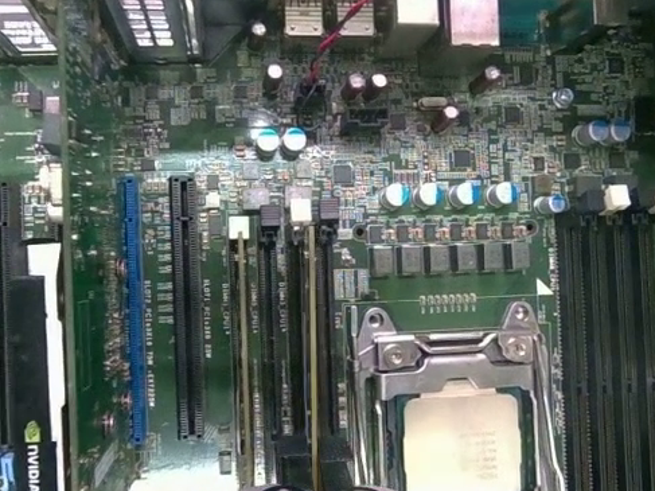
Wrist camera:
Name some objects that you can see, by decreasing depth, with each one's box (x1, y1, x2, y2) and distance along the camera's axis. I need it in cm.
black memory slot: [286, 230, 309, 435], 19.0 cm
black expansion slot: [258, 204, 288, 472], 18.9 cm
black memory slot: [258, 242, 281, 439], 18.9 cm
black memory slot: [227, 241, 252, 455], 18.7 cm
black memory slot: [316, 225, 339, 435], 18.7 cm
black expansion slot: [168, 176, 204, 440], 18.5 cm
blue expansion slot: [120, 176, 148, 445], 18.2 cm

